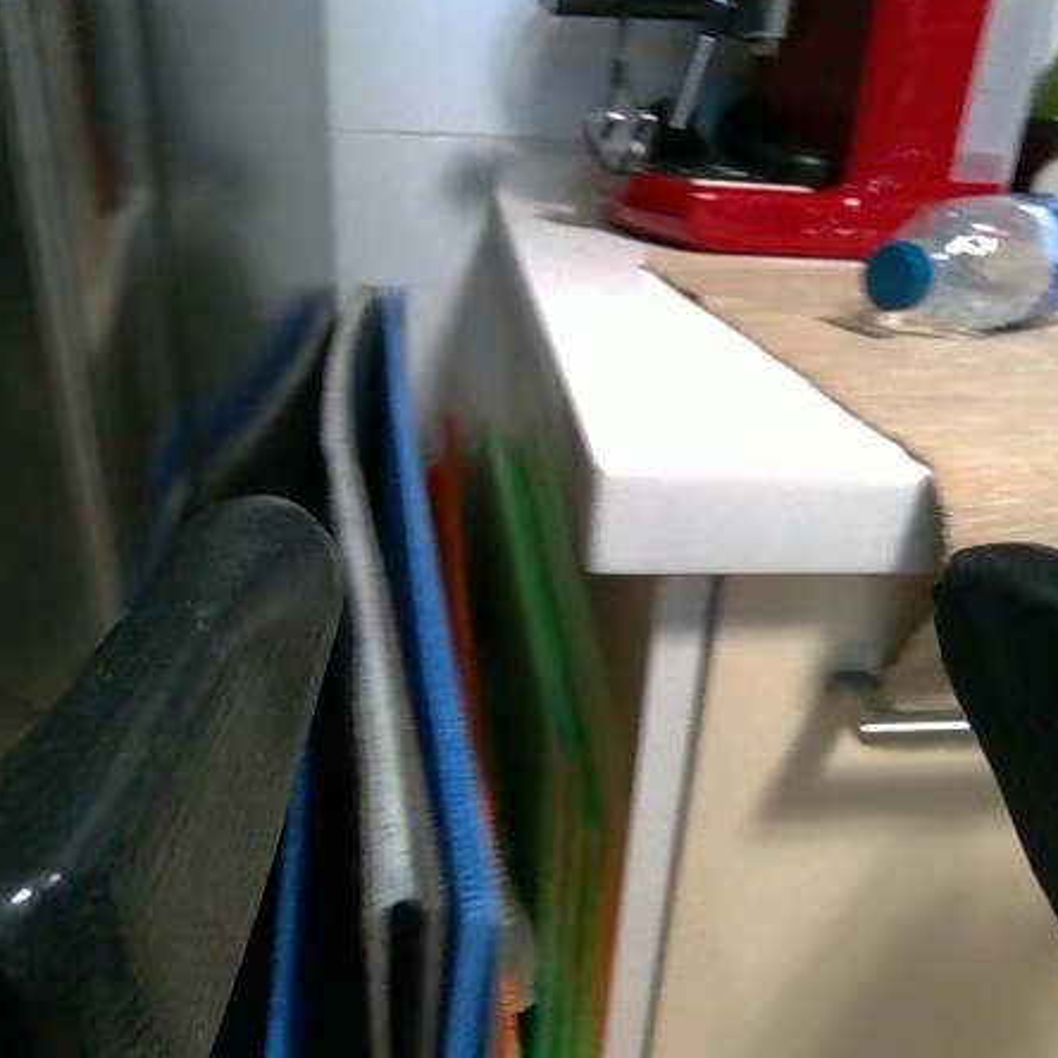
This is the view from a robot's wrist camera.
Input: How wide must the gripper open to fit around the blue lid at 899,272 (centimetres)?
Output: approx. 2.7 centimetres
